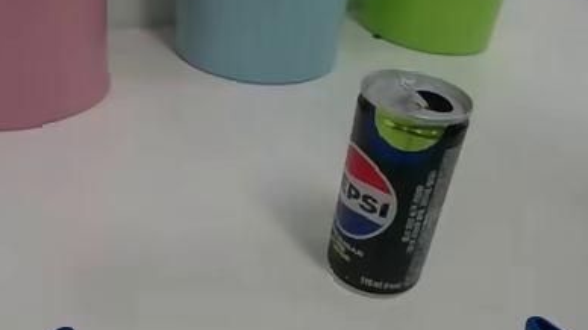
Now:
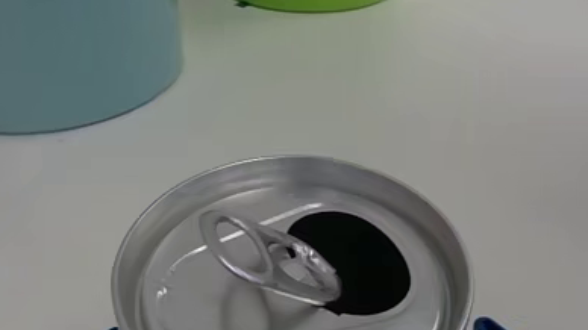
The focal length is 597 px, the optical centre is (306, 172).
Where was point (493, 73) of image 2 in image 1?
[539, 111]
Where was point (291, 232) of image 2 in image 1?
[416, 91]
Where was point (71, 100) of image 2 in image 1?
[272, 67]
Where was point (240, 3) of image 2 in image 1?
[375, 36]
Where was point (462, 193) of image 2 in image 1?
[496, 164]
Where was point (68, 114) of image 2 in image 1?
[267, 75]
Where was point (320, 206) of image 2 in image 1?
[426, 86]
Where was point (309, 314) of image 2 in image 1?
[419, 106]
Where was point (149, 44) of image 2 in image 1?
[322, 45]
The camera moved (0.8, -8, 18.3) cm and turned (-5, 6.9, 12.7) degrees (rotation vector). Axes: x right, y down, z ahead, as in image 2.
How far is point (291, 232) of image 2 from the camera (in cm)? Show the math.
Same point in image 1: (416, 91)
Lens distortion: small
With the camera's turn undone = (416, 91) rotated by (5, -6.9, -12.7) degrees = (318, 24)
Shift in y = 24 − 232 = -208 px
Pixels from centre = 24 − 172 = -148 px
Depth = (focal length × move down − pixels from centre × move ahead) ÷ shift = (597 × (-8) − (-148) × 18.3) ÷ (-208) = (-4776 − (-2708.4)) ÷ (-208) = -2067.6 ÷ (-208) = 9.9 cm
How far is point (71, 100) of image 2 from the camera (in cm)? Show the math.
Same point in image 1: (272, 67)
Lens distortion: small
With the camera's turn undone = (272, 67) rotated by (5, -6.9, -12.7) degrees = (169, 29)
Shift in x = 169 − 71 = 98 px
Pixels from centre = 169 − 306 = -137 px
Depth = (focal length × move right − pixels from centre × move ahead) ÷ shift = (597 × 0.8 − (-137) × 18.3) ÷ 98 = (477.6 − (-2507.1)) ÷ 98 = 2984.7 ÷ 98 = 30.5 cm
